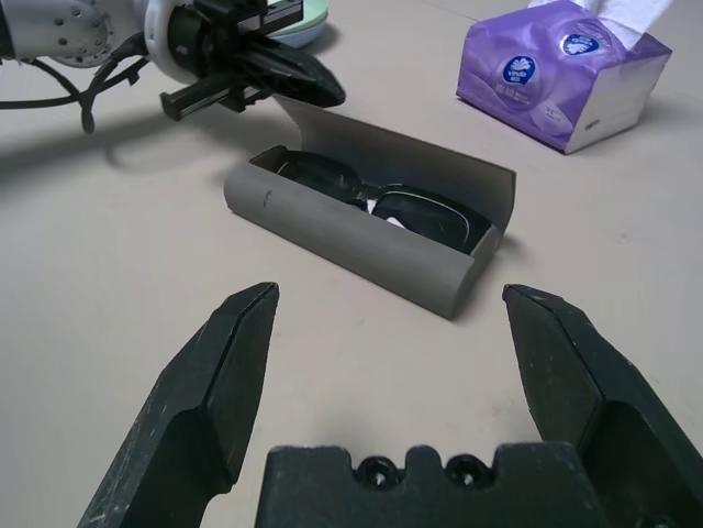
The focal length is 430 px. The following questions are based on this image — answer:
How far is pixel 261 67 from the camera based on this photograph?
0.267 meters

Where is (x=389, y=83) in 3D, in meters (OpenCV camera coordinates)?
(0.042, -0.176, 0.421)

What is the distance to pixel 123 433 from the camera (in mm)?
168

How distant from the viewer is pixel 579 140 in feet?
1.069

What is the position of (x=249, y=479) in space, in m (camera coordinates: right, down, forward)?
(-0.035, 0.078, 0.157)

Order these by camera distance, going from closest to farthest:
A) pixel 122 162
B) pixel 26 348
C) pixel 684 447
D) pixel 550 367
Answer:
pixel 684 447 < pixel 550 367 < pixel 26 348 < pixel 122 162

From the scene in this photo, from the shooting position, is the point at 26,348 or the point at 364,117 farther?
the point at 364,117

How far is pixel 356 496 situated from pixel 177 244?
219 mm

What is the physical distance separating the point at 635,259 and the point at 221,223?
0.242 meters

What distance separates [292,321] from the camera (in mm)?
210

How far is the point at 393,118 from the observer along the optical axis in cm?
36.6

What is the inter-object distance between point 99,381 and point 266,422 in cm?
7.6

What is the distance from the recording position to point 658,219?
0.894 feet

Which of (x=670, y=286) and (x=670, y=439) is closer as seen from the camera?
(x=670, y=439)

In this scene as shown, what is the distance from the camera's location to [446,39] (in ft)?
1.703

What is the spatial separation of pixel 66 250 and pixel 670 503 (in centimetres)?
27.6

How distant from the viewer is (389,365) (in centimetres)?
19.3
